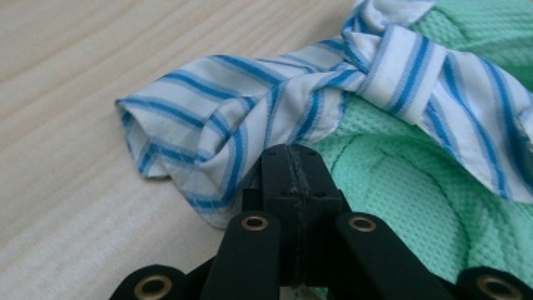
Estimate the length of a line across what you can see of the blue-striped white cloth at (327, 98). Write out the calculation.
True size ≈ 13.9 cm
Edges: (123, 115), (518, 84)
Size in pixels = √((518 - 123)² + (115 - 84)²) = 396 px
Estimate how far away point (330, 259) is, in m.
0.08
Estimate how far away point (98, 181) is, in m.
0.11
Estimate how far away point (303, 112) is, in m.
0.10
